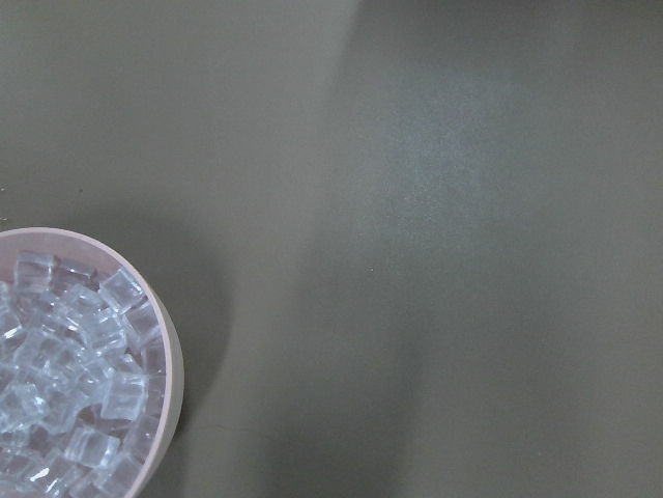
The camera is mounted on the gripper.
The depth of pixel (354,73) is 43 centimeters.
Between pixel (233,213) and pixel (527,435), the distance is 28 centimeters.
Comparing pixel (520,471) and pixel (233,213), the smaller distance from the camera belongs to pixel (520,471).
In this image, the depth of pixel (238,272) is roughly 39 centimeters.
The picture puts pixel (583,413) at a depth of 34 centimeters.
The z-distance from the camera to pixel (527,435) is 33 centimeters.
